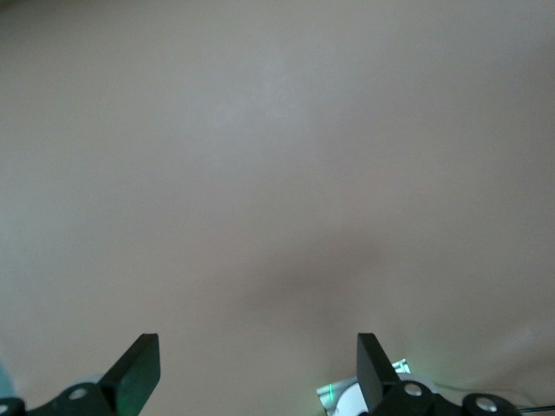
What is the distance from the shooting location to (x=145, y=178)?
2.079ft

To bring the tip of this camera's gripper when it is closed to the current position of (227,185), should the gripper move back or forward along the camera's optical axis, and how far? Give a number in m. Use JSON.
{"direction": "forward", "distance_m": 0.470}

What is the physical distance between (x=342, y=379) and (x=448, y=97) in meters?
0.594

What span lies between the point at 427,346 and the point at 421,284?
0.133m

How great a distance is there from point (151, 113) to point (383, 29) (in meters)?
0.447

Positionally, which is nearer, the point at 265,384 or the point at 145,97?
the point at 145,97

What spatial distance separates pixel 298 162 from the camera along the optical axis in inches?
24.76

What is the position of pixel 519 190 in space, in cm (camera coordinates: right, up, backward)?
(46.0, 4.1, -63.9)

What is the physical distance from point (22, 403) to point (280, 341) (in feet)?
2.038

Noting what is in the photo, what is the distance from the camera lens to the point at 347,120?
0.618m

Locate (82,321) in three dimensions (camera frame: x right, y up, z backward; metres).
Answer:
(-0.402, -0.224, -0.678)

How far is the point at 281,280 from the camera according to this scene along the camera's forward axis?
662 mm

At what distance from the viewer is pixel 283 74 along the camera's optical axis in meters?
0.608

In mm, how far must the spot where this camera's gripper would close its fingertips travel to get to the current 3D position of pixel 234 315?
535

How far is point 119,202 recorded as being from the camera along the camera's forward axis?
2.102 ft

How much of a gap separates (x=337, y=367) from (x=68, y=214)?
24.35 inches

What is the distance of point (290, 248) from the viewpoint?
0.653 m

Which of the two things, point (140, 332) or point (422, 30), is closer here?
point (422, 30)

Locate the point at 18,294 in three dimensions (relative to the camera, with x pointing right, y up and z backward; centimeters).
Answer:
(-52.6, -16.6, -67.0)

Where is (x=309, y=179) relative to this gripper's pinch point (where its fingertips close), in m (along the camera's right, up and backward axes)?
(0.065, 0.122, -0.469)

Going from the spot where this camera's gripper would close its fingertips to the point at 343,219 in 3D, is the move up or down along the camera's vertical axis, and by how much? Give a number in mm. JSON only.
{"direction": "up", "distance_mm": 47}

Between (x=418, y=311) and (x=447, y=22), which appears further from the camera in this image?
(x=418, y=311)

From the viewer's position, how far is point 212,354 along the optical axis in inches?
26.99

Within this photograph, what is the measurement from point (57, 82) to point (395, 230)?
0.693 meters

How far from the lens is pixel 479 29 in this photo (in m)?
0.593
